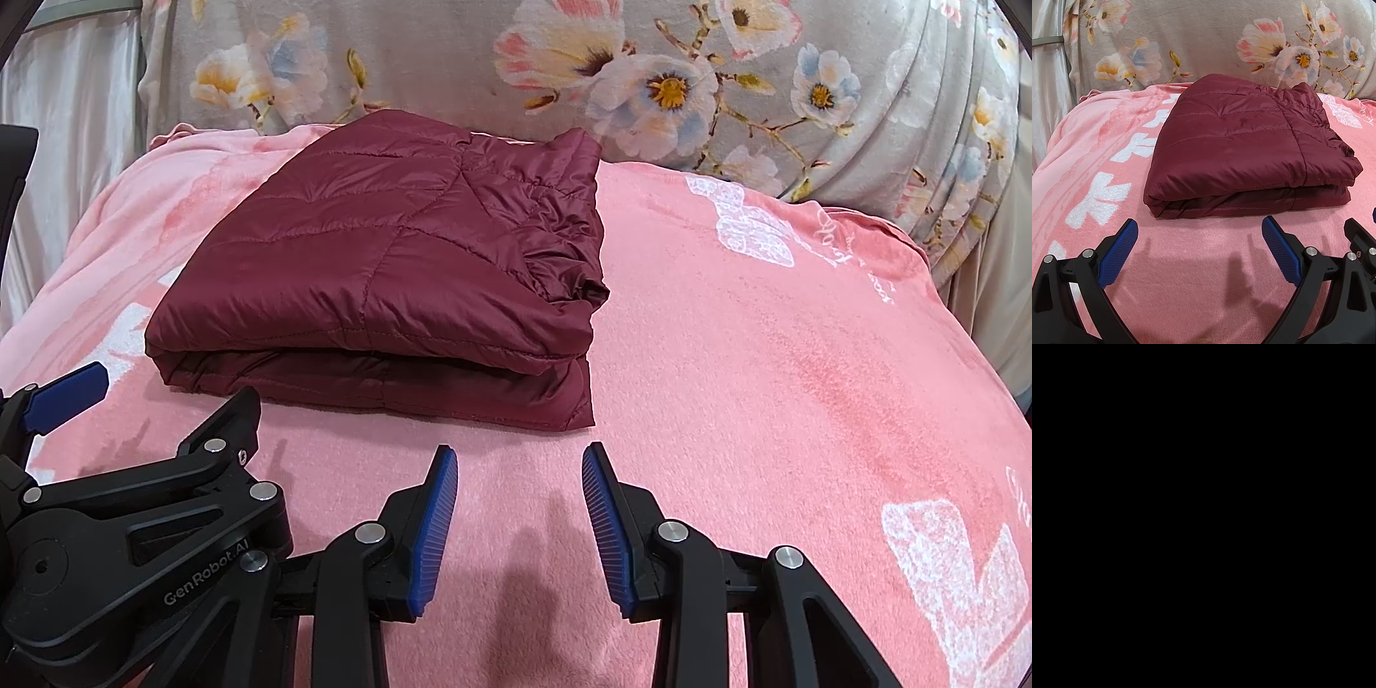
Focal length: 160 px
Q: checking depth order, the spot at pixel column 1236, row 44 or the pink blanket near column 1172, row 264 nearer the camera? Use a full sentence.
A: Measured from the camera, the closer of the spot at pixel column 1236, row 44 and the pink blanket near column 1172, row 264 is the pink blanket near column 1172, row 264.
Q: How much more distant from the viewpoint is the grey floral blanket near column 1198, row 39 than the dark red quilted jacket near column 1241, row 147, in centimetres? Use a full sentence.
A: From the viewpoint, the grey floral blanket near column 1198, row 39 is farther than the dark red quilted jacket near column 1241, row 147 by approximately 26 cm.
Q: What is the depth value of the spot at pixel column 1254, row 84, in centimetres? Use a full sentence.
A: In this image, the depth of the spot at pixel column 1254, row 84 is roughly 27 cm.
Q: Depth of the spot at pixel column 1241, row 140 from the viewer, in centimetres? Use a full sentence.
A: The spot at pixel column 1241, row 140 appears at a camera distance of 15 cm.
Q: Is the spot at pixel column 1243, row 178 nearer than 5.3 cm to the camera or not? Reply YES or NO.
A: NO.
